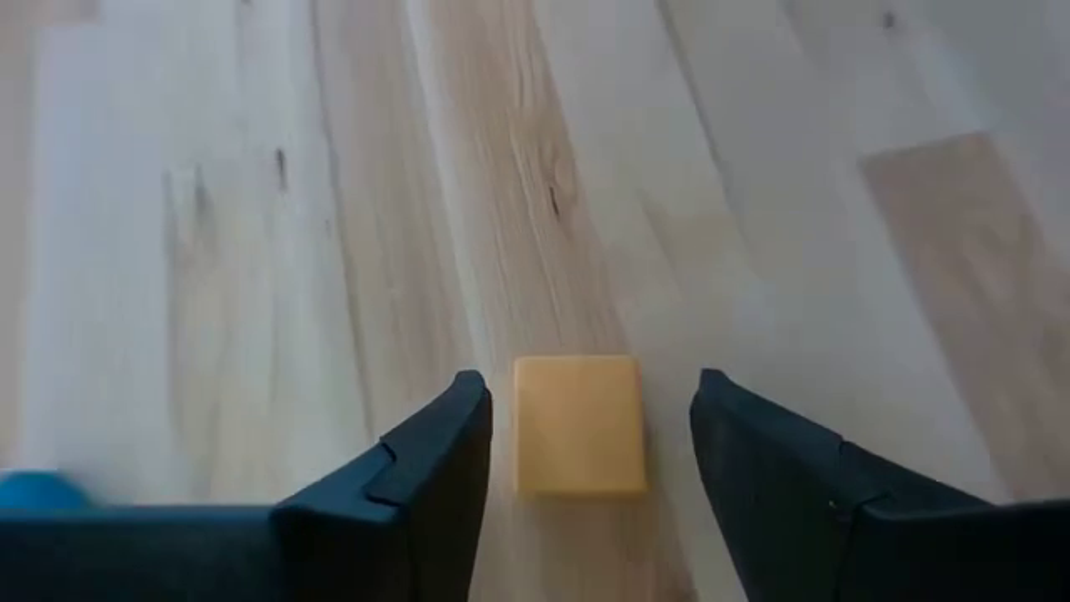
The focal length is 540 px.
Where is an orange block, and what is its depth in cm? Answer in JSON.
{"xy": [577, 412], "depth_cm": 12.3}
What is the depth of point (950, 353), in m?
0.153
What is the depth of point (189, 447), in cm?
14.9
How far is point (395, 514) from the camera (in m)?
0.056
